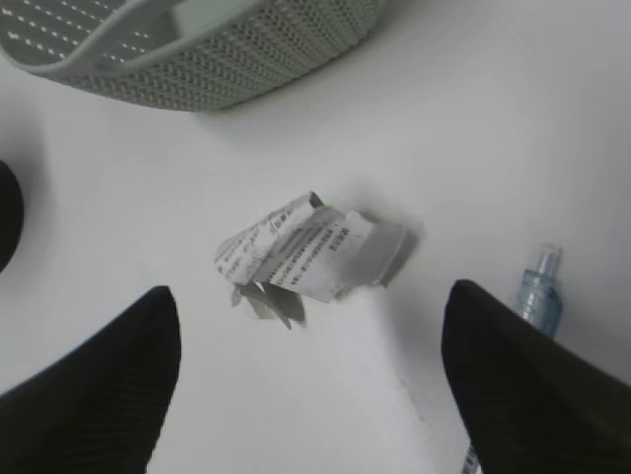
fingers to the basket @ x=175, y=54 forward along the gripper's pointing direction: 7 cm
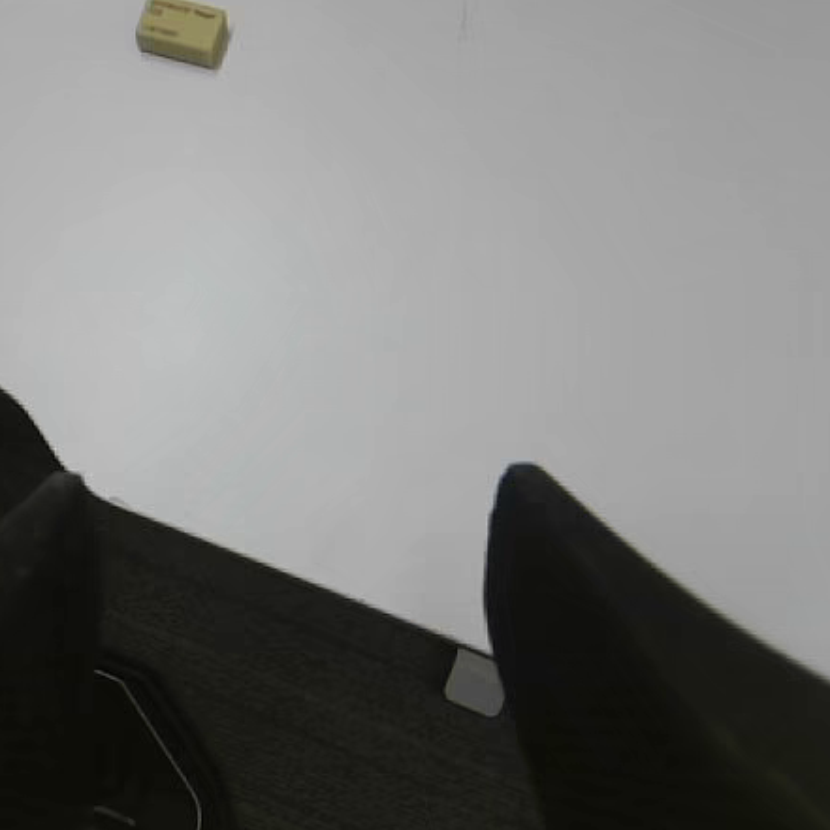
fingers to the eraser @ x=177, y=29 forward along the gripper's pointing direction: 28 cm
